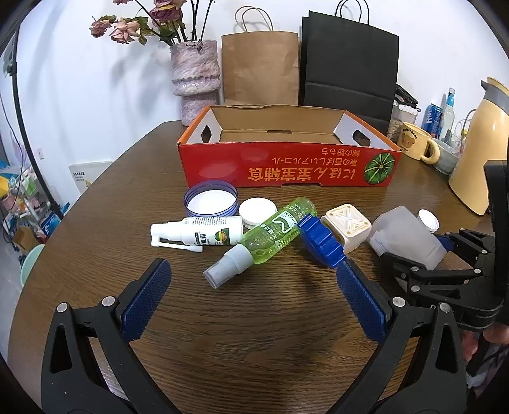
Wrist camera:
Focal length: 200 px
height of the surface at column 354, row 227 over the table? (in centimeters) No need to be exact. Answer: Approximately 3 centimeters.
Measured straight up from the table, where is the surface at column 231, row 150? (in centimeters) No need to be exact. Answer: Approximately 6 centimeters.
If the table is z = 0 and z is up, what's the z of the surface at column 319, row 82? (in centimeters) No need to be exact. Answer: Approximately 13 centimeters.
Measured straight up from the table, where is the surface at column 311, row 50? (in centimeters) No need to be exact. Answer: Approximately 21 centimeters.
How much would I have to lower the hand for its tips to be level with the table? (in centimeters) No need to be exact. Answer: Approximately 5 centimeters.
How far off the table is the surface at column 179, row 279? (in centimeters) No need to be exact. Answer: Approximately 0 centimeters.
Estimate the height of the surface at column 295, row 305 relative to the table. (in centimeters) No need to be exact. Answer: Approximately 0 centimeters.
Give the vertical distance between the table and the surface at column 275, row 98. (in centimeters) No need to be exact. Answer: Approximately 7 centimeters.
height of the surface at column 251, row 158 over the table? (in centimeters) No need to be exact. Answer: Approximately 5 centimeters.
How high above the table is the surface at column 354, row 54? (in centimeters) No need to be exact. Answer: Approximately 22 centimeters.
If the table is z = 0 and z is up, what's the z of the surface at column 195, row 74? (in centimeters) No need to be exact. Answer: Approximately 15 centimeters.
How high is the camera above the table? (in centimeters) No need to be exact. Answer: Approximately 16 centimeters.
